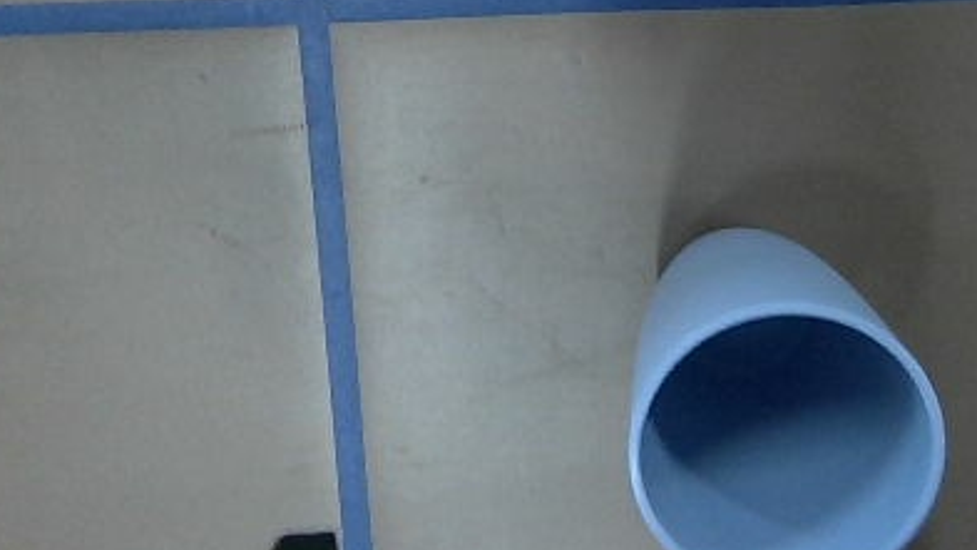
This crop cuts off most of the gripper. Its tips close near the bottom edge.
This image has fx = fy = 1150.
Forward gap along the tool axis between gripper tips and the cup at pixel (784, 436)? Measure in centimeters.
19.4 cm
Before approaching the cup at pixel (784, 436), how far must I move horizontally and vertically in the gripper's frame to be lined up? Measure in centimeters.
right: 4.3 cm / down: 6.0 cm
